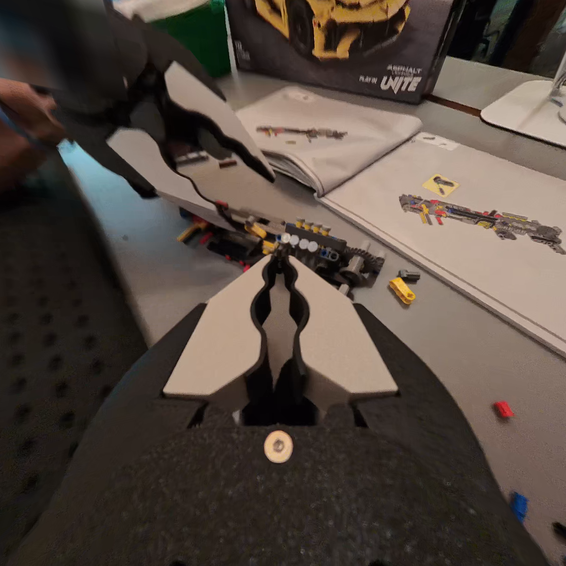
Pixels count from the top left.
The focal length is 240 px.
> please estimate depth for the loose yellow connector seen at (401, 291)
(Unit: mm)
191 mm.
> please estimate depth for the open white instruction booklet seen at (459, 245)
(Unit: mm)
217 mm.
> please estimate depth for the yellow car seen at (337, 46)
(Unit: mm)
374 mm.
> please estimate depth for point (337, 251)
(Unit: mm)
194 mm.
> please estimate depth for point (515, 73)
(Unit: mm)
395 mm.
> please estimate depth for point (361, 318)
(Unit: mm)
88 mm.
